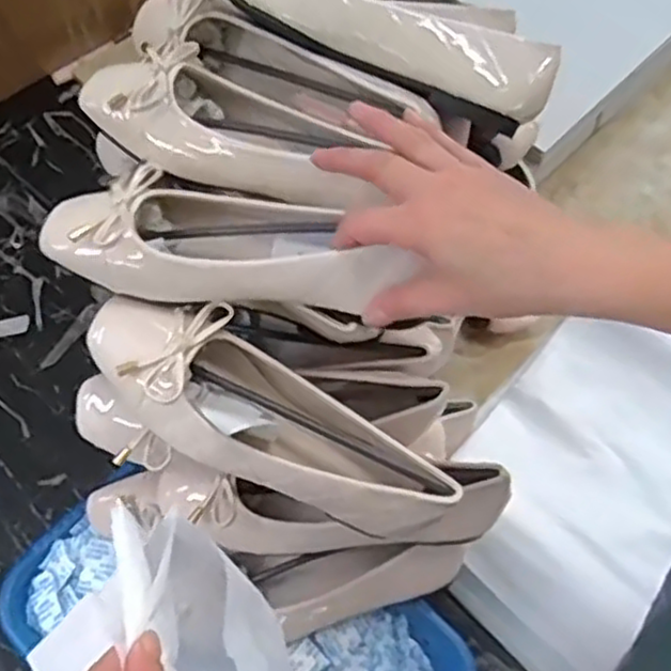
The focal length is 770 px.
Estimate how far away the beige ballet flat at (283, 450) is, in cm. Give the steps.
Endpoints: (104, 302), (400, 534)
Physical size ≈ 23.6 cm
Size in the image = √((400 − 104)² + (534 − 302)²) = 376 px
Distance = focal length × physical size ÷ size in the image = 770 × 23.6 ÷ 376 = 48.3 cm
